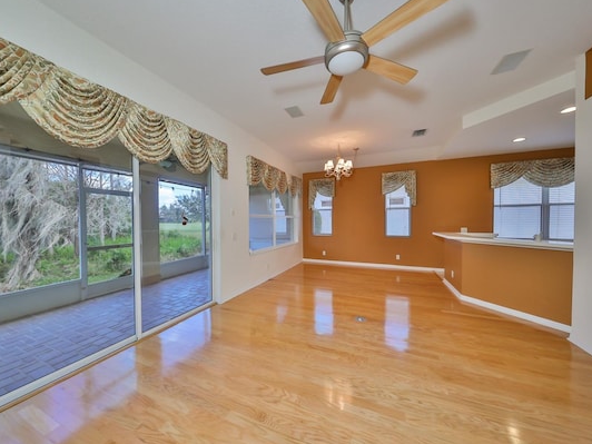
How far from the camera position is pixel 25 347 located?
215cm

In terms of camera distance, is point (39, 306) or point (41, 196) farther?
point (39, 306)

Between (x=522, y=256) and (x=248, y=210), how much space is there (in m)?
4.14

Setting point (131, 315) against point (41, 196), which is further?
point (131, 315)

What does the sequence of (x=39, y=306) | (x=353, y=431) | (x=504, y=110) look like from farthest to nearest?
1. (x=504, y=110)
2. (x=39, y=306)
3. (x=353, y=431)

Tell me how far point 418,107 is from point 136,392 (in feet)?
15.3

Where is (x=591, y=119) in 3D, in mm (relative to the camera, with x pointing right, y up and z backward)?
(2864, 1001, -2453)

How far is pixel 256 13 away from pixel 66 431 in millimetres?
3240

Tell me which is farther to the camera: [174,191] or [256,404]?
[174,191]

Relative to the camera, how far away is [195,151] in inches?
120

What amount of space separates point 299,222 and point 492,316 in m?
4.80

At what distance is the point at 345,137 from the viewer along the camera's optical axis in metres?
4.80

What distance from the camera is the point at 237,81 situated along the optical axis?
9.06 ft

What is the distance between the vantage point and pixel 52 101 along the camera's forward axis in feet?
5.48

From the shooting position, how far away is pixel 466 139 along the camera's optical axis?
451 cm

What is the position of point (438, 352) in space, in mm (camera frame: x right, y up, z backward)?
(1404, -1290, -2414)

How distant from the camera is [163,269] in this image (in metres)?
4.23

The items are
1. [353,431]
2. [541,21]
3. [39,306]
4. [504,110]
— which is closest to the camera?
[353,431]

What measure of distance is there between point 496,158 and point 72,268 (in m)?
8.02

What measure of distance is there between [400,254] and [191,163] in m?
5.45

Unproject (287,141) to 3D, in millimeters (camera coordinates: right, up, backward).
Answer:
(-204, 1696, -4967)

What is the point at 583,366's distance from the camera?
2.23 meters

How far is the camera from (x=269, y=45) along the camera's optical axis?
220 centimetres
